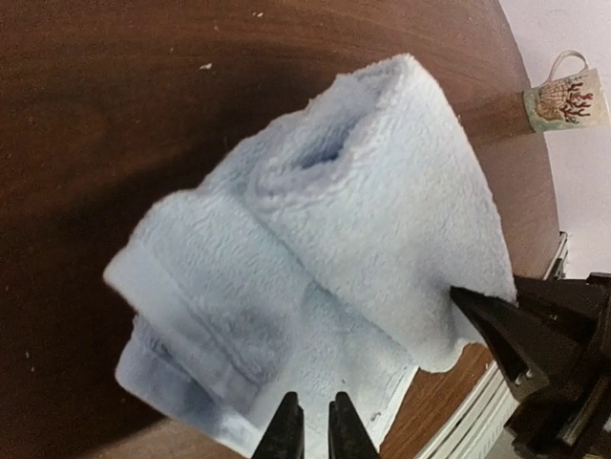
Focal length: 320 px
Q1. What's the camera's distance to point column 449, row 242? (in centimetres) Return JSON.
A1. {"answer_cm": 12.2}

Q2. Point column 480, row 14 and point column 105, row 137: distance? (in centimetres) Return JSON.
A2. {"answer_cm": 49.2}

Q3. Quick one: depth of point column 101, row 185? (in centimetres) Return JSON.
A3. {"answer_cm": 9.9}

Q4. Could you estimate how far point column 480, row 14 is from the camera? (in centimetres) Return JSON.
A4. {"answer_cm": 34.3}

